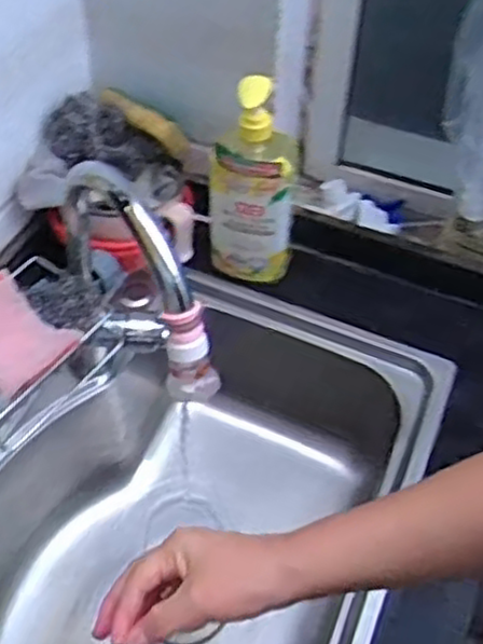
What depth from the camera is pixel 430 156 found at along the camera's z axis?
49.53 inches

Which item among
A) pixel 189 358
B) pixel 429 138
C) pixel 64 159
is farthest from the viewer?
pixel 429 138

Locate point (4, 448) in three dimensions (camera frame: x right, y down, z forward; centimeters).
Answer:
(-24.2, 12.8, 78.9)

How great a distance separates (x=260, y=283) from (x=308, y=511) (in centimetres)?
28.2

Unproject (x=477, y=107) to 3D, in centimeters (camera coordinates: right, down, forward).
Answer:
(24.8, -22.7, 81.3)

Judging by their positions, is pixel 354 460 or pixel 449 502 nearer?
pixel 449 502

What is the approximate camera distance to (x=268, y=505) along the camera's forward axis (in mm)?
977

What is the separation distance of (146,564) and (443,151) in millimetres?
913

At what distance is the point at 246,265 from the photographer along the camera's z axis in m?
0.949

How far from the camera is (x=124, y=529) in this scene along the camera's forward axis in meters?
0.922

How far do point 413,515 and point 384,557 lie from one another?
0.031 metres

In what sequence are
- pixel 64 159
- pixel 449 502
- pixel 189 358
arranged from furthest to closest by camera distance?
1. pixel 64 159
2. pixel 189 358
3. pixel 449 502

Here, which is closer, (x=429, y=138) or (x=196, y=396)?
(x=196, y=396)

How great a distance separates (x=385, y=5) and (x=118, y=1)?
0.390 meters

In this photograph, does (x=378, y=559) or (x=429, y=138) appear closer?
(x=378, y=559)

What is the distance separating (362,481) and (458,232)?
0.316m

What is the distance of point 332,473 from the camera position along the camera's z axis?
96.2cm

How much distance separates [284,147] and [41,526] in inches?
20.50

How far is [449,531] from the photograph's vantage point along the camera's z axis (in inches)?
19.32

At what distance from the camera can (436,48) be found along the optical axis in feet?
3.530

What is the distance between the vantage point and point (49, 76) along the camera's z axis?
86.2cm

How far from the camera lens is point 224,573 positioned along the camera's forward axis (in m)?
0.501

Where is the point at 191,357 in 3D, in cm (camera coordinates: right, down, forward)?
(-3.8, 2.6, 58.5)
